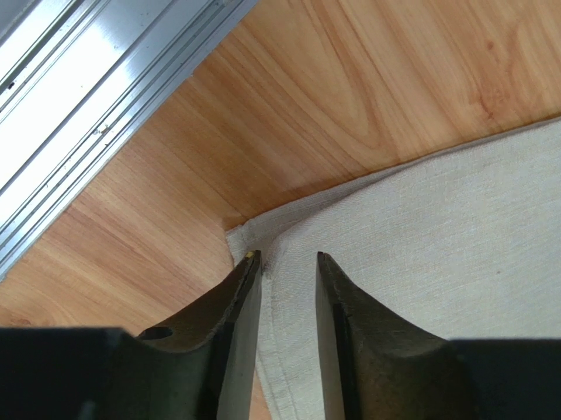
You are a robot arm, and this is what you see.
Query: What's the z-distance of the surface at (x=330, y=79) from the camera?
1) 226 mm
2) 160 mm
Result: 2)
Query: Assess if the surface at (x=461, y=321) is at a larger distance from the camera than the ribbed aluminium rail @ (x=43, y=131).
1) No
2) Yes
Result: 2)
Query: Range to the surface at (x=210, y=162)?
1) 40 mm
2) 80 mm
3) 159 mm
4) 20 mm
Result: 3)
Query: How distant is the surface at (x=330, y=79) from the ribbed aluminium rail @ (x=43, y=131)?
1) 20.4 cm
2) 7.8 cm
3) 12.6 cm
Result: 3)
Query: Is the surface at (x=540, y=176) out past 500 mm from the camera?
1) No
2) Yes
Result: 1)
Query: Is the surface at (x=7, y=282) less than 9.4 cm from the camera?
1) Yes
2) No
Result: 2)
